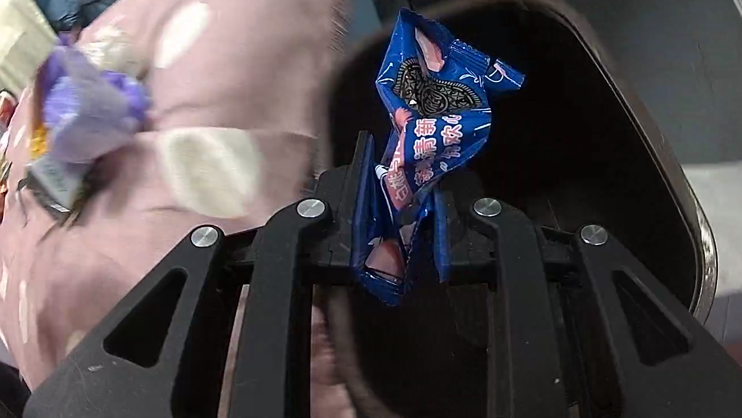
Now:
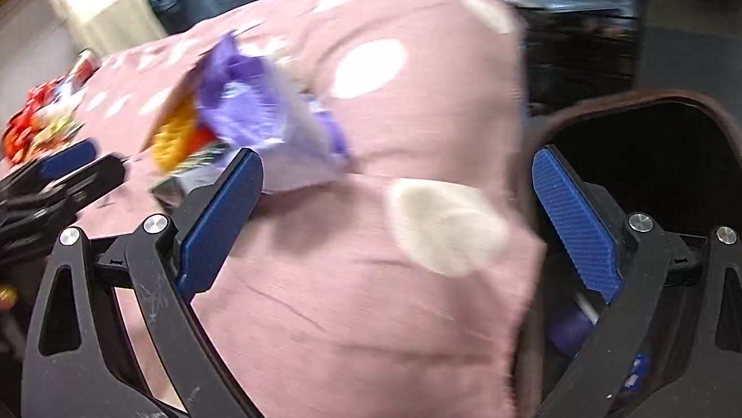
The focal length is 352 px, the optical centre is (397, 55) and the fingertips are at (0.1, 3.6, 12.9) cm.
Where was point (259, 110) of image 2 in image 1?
[70, 94]
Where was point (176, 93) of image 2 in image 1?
[36, 99]
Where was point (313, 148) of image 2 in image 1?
[103, 117]
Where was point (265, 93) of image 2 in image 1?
[75, 78]
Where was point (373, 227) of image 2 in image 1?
[154, 178]
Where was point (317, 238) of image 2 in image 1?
[125, 195]
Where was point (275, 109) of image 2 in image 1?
[73, 89]
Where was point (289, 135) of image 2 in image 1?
[84, 109]
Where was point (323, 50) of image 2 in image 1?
[154, 28]
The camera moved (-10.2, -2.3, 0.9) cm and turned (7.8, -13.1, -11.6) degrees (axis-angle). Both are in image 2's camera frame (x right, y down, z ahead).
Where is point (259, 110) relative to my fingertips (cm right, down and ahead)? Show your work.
In image 1: (70, 94)
Lens distortion: too large to triangulate
Depth by eye ≈ 18.7 cm
Right of the camera ≈ -7.9 cm
Down from the camera ≈ 3.1 cm
From the fingertips = (right, down, depth) - fingertips = (-7.9, 3.1, 18.7) - (0.1, 3.6, 12.9) = (-8.0, -0.5, 5.8) cm
Between the fingers? no
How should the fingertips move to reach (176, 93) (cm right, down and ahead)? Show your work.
In image 1: (36, 99)
Lens distortion: too large to triangulate
Depth by eye ≈ 23.8 cm
Right of the camera ≈ -17.6 cm
Down from the camera ≈ 3.0 cm
From the fingertips = (right, down, depth) - fingertips = (-17.6, 3.0, 23.8) - (0.1, 3.6, 12.9) = (-17.7, -0.6, 10.9) cm
Between the fingers? no
